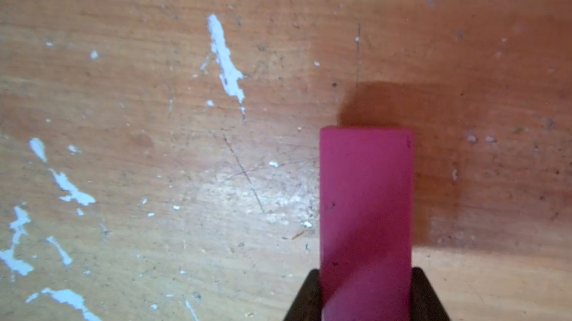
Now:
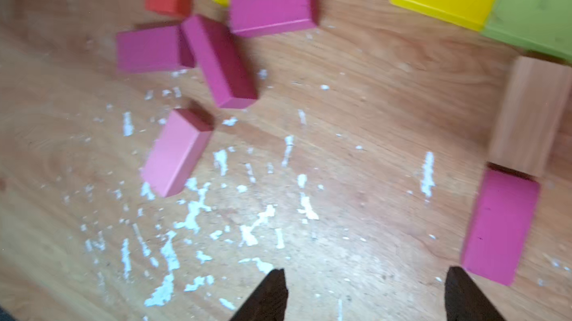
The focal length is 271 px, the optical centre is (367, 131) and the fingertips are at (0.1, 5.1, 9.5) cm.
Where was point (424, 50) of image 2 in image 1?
out of view
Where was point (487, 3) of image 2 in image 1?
out of view
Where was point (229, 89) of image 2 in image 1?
out of view
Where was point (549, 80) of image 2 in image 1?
out of view
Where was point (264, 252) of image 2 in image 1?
[50, 277]
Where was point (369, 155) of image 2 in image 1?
[118, 63]
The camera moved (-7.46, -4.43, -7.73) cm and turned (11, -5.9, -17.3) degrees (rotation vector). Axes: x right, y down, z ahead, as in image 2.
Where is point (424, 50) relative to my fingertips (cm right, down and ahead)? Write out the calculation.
Match in image 1: out of view, so can't triangulate
Depth by eye ≈ 18.0 cm
Right of the camera ≈ 3.8 cm
Down from the camera ≈ -5.0 cm
From the fingertips = (right, down, depth) − fingertips = (3.8, -5.0, 18.0) − (0.1, 5.1, 9.5) = (3.7, -10.1, 8.5) cm
Between the fingers? no
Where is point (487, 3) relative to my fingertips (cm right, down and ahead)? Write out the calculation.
Match in image 1: out of view, so can't triangulate
Depth by eye ≈ 15.7 cm
Right of the camera ≈ 6.9 cm
Down from the camera ≈ -6.9 cm
From the fingertips = (right, down, depth) − fingertips = (6.9, -6.9, 15.7) − (0.1, 5.1, 9.5) = (6.8, -12.0, 6.2) cm
Between the fingers? no
